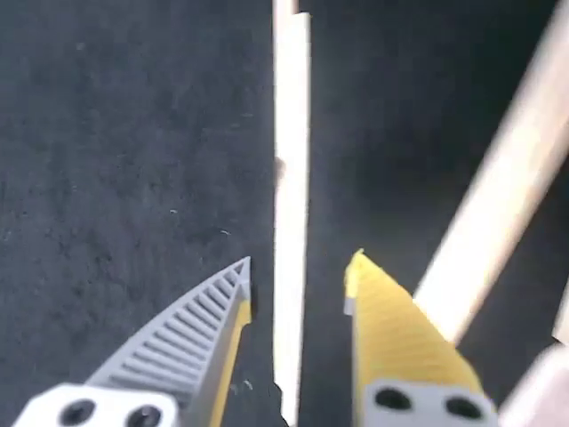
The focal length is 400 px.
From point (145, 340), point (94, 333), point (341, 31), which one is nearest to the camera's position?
point (145, 340)

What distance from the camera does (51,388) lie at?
0.705ft

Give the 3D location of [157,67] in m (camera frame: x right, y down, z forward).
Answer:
(-0.051, -0.062, 0.177)

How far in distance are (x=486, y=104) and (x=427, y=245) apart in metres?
0.066

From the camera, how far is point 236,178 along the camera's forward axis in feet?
0.609

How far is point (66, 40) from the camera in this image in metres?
0.177

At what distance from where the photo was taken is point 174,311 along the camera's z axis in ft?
0.344

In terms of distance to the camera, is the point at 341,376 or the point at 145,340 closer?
the point at 145,340

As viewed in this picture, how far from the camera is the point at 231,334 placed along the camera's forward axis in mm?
108

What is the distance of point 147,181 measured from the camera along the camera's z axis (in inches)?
7.40

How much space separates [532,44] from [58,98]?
0.206 metres

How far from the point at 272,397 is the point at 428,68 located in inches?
6.81

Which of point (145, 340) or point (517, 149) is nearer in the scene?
point (145, 340)

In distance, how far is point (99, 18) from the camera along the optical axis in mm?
174

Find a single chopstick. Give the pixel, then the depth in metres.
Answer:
(291,160), 0.182 metres

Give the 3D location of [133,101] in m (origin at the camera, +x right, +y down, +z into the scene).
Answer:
(-0.063, -0.047, 0.181)

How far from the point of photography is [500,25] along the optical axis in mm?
167

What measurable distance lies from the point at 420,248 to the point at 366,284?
80mm
